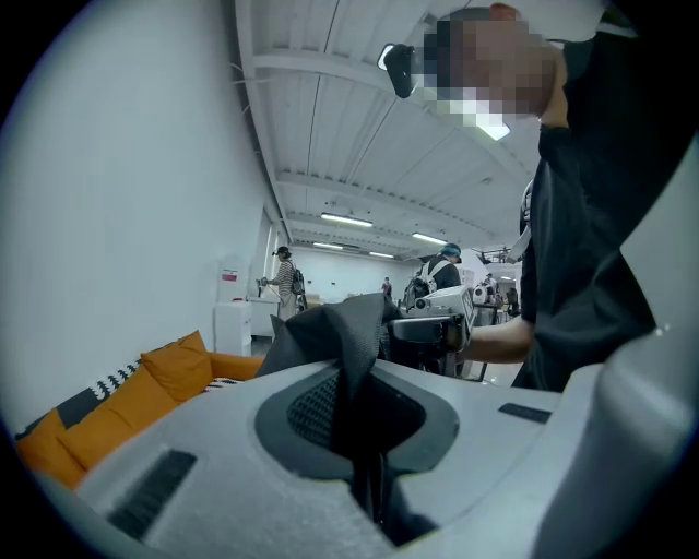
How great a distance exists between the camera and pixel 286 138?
1531mm

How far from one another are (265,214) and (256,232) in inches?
46.82

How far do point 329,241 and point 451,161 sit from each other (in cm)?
353.1

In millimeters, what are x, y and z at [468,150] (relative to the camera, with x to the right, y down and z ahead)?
(1351, -1488, 1351)

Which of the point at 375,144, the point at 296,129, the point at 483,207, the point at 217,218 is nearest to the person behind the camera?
the point at 217,218

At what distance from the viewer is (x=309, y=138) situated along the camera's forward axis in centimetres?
155.0

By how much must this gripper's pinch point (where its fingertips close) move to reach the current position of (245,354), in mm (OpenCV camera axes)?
(-1000, 653, 1244)

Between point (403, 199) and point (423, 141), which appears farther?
point (403, 199)

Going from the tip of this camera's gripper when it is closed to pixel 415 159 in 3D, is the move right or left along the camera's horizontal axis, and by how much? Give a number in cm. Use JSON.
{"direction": "right", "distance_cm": 83.5}

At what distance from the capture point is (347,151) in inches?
69.38

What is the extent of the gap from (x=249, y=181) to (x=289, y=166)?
2.415 feet

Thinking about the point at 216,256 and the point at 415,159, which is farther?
the point at 415,159

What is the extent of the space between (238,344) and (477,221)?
4657 millimetres

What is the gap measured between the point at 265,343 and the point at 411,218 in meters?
3.85

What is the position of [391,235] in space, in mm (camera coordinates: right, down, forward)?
(1152, -1234, 4358)

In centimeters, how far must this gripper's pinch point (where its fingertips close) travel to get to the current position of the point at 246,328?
166.3

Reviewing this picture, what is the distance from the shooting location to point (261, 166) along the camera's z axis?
6.286 feet

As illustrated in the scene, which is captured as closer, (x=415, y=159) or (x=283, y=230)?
(x=415, y=159)

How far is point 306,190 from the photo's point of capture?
2781mm

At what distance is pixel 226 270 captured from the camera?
4.181 feet

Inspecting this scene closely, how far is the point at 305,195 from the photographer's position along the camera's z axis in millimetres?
3011

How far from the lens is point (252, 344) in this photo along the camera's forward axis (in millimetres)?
2198

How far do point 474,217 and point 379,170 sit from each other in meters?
2.42

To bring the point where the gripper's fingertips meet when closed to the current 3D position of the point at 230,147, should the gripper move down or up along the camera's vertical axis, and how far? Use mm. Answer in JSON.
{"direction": "up", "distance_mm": 1240}

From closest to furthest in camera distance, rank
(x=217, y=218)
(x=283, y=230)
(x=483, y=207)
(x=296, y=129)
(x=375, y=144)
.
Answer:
(x=217, y=218) → (x=296, y=129) → (x=375, y=144) → (x=483, y=207) → (x=283, y=230)

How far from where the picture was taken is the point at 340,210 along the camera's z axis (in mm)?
3607

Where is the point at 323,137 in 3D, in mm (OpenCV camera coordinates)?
(-291, -1646, 1537)
